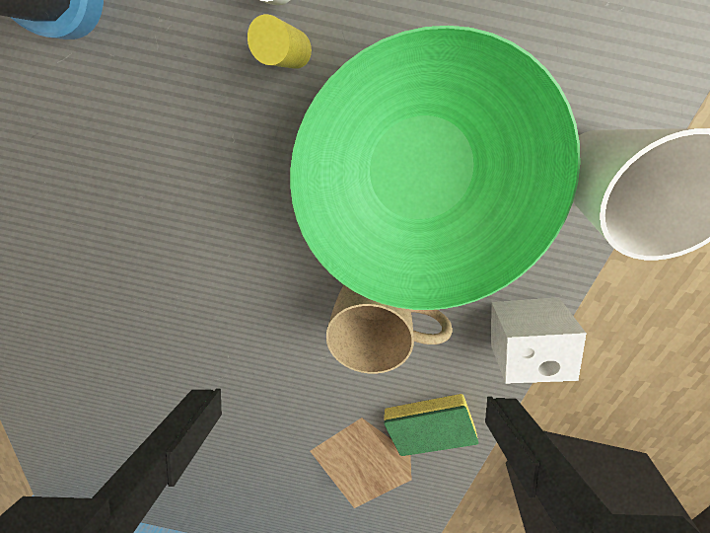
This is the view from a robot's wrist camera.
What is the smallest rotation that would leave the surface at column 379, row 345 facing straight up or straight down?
87°

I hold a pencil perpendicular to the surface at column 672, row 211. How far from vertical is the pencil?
83°

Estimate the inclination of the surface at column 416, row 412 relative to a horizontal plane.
88°

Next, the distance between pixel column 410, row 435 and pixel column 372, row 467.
9.2 centimetres

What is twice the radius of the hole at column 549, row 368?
2.0 centimetres

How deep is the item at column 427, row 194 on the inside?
7.6 centimetres

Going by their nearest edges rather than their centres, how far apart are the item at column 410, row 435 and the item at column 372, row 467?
1.0 centimetres

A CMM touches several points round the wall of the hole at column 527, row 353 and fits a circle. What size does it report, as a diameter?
1.3 centimetres

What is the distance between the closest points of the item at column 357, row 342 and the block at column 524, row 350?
4.9 centimetres

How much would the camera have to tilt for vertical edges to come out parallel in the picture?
62°

